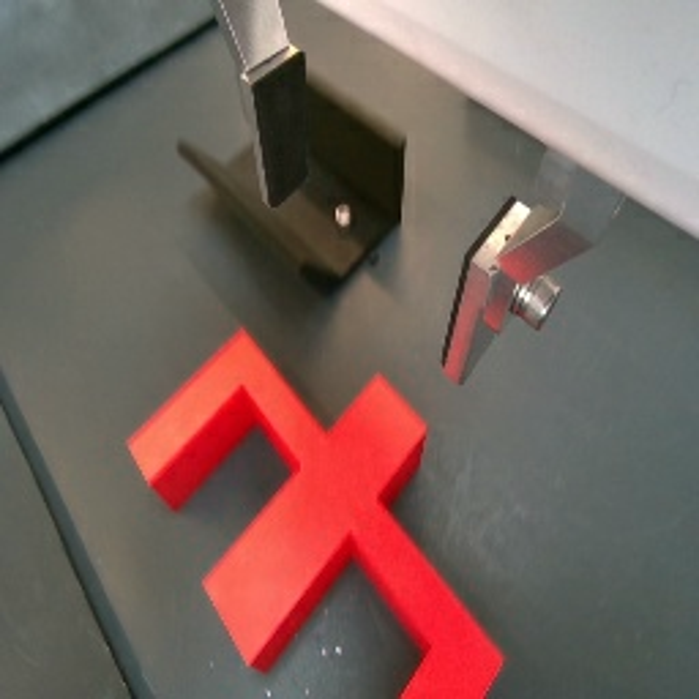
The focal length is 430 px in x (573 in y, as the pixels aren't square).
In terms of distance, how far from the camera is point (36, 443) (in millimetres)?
230

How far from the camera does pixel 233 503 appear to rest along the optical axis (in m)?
0.209

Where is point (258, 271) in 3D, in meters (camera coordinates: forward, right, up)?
(0.272, -0.053, 0.037)

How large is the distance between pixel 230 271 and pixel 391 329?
0.353ft

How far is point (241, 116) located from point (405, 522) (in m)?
0.272

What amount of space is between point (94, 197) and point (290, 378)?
0.648ft

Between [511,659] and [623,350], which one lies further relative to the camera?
[623,350]

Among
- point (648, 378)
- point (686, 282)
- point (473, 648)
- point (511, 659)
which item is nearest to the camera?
point (473, 648)

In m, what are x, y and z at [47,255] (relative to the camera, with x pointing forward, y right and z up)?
(0.291, -0.202, 0.048)

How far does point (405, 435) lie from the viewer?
0.187 metres

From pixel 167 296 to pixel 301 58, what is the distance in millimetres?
159

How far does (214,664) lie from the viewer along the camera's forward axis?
0.590ft

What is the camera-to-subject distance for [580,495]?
201 mm

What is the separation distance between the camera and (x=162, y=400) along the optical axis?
0.237m

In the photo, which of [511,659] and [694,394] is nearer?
[511,659]

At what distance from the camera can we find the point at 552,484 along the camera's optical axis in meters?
0.204

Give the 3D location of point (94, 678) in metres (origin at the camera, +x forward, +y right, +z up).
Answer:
(0.168, -0.098, -0.098)

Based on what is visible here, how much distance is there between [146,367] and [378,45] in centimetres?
28.7

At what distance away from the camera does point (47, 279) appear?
0.920ft

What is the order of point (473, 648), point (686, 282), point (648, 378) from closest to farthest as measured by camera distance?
1. point (473, 648)
2. point (648, 378)
3. point (686, 282)

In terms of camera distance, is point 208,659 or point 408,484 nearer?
point 208,659

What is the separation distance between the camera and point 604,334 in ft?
0.779

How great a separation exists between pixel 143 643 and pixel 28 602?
4.8 cm
